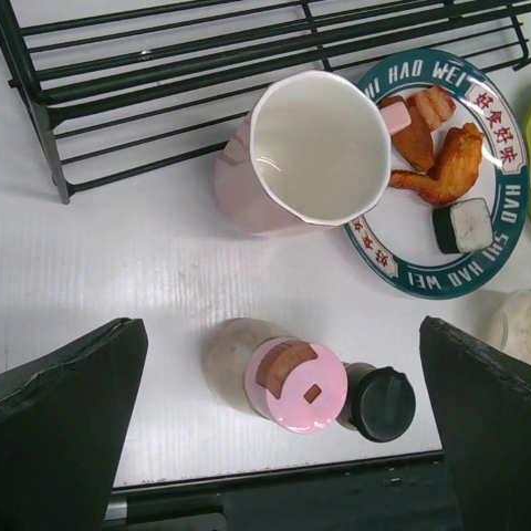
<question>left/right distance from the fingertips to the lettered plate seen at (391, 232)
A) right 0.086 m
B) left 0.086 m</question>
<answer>A</answer>
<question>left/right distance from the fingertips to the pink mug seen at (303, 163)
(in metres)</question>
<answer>Right 0.013 m.</answer>
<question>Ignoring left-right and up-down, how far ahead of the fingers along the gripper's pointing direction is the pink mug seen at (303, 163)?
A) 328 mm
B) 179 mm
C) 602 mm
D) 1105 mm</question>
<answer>B</answer>
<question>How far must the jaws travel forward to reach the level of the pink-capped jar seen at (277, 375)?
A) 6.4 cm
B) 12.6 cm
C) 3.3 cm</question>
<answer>C</answer>
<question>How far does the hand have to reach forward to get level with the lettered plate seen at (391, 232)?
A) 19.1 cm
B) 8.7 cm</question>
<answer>A</answer>
